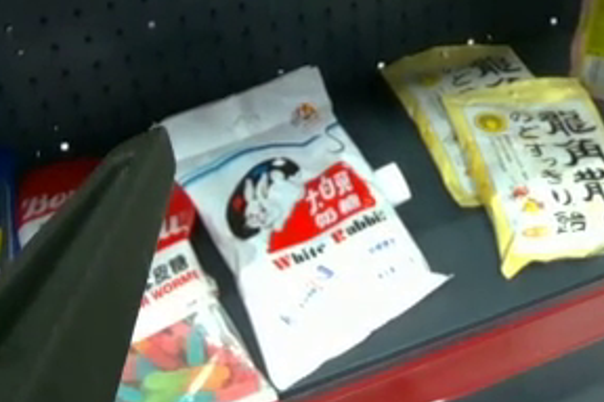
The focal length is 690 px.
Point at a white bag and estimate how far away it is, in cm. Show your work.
Position in the image: (315, 243)
Edges: (225, 255), (368, 166)
Apparent span = √((368 - 225)² + (255 - 166)²) = 168 px
True span ≈ 12.3 cm
Depth = focal length · true span / apparent span = 690 · 12.3 / 168 = 50.5 cm
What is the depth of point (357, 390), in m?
0.457
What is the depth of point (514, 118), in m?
0.583
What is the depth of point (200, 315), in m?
0.446
